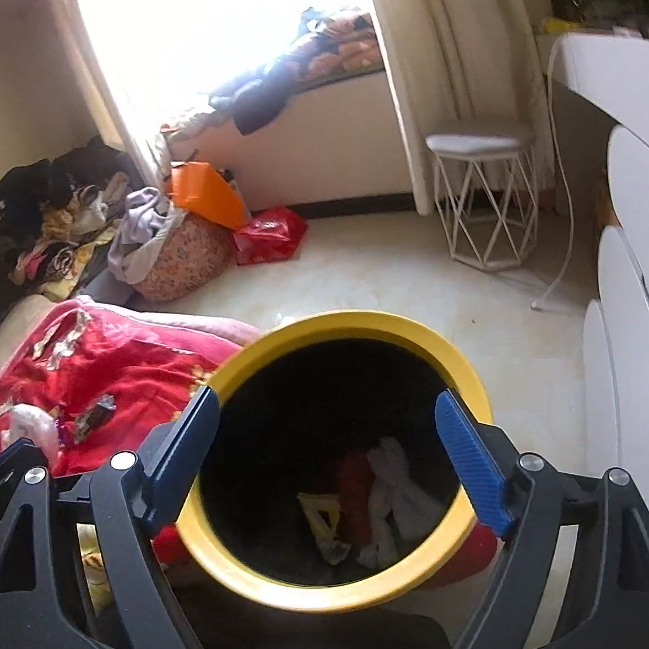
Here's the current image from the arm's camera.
Prompt: Compared with panning right, does panning the camera left carry less or more chance of the orange bag @ <199, 188> blocking the middle of the view?
Response: more

Prompt: If each half of the frame held a separate inventory, which half's inventory, right or left, would contain the orange bag @ <199, 188>?
Response: left

